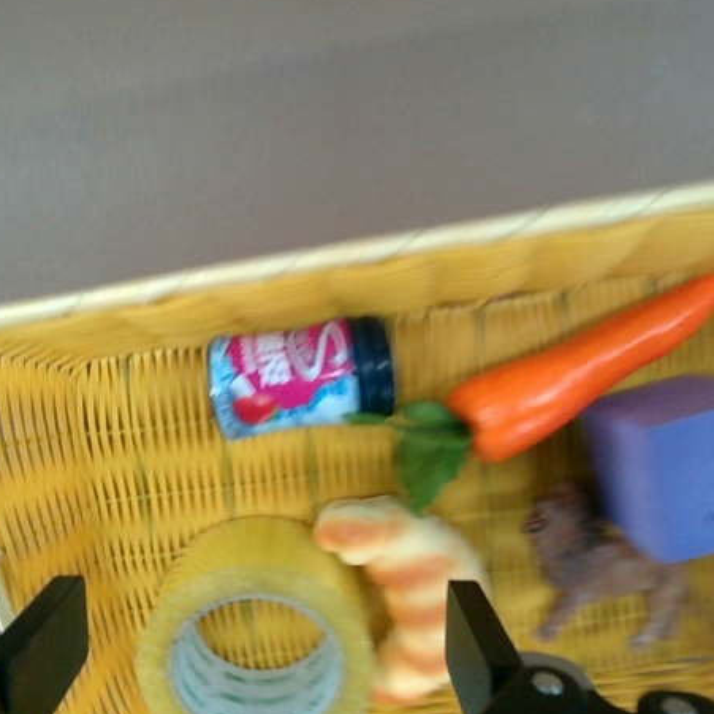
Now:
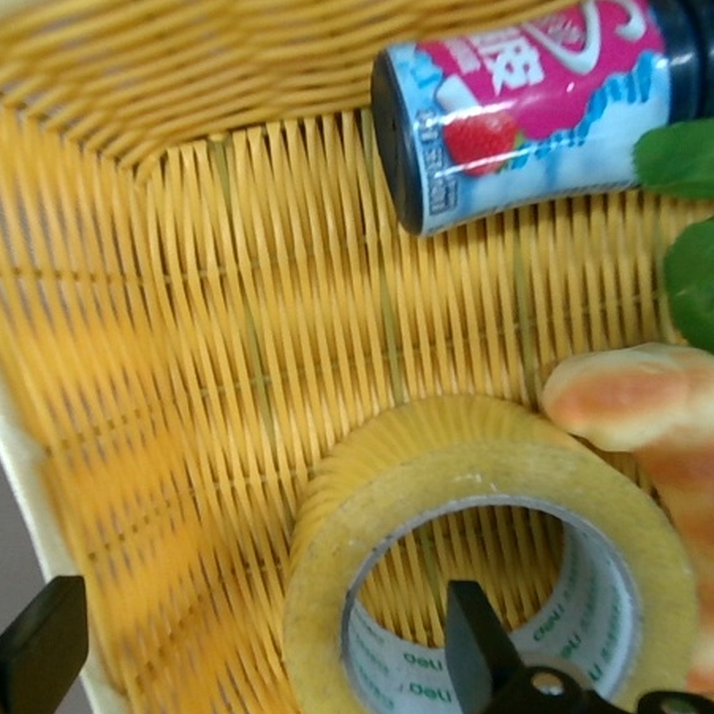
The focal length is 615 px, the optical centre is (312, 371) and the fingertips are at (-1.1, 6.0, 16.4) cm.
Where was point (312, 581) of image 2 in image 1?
[154, 633]
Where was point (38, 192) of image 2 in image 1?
[8, 398]
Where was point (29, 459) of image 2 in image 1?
out of view
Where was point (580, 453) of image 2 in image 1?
[311, 573]
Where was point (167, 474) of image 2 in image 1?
[80, 552]
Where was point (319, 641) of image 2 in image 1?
[156, 667]
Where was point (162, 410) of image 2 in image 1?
[80, 513]
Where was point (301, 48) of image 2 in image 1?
[168, 329]
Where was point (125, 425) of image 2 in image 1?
[54, 525]
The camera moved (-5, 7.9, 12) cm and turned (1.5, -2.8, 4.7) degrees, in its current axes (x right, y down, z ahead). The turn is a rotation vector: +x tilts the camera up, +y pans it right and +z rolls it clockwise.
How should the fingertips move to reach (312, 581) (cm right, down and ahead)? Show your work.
Match in image 1: (154, 633)
Lens distortion: small
With the camera's turn undone = (154, 633) rotated by (-1.5, 2.8, -4.7) degrees = (207, 660)
Shift in x = 207 - 312 = -105 px
Pixels from centre = 207 - 312 = -105 px
Depth = (focal length * move right - pixels from centre * move ahead) / shift = (615 * (-5) - (-105) * 12) / (-105) = (-3075 - (-1260)) / (-105) = -1815 / (-105) = 17.3 cm
Right of the camera = (x - centre x) * depth / focal length = (312 - 312) * 17.3 / 615 = 0.0 cm
Down from the camera = (y - centre y) * depth / focal length = (581 - 371) * 17.3 / 615 = 5.9 cm
From the fingertips = (right, down, depth) - fingertips = (0.0, 5.9, 17.3) - (-1.1, 6.0, 16.4) = (1.1, -0.1, 0.9) cm
Is that point where the fingertips would close? maybe
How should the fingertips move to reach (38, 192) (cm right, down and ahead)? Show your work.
Match in image 1: (8, 398)
Lens distortion: small
With the camera's turn undone = (8, 398) rotated by (-1.5, 2.8, -4.7) degrees = (48, 436)
Shift in y = 436 - 192 = 244 px
Pixels from centre = 436 - 371 = 65 px
Depth = (focal length * move down - pixels from centre * move ahead) / shift = (615 * 7.9 - 65 * 12) / 244 = (4858.5 - 780) / 244 = 4078.5 / 244 = 16.7 cm
Right of the camera = (x - centre x) * depth / focal length = (38 - 312) * 16.7 / 615 = -7.4 cm
Down from the camera = (y - centre y) * depth / focal length = (192 - 371) * 16.7 / 615 = -4.9 cm
From the fingertips = (right, down, depth) - fingertips = (-7.4, -4.9, 16.7) - (-1.1, 6.0, 16.4) = (-6.3, -10.9, 0.3) cm
Is that point where the fingertips would close? no
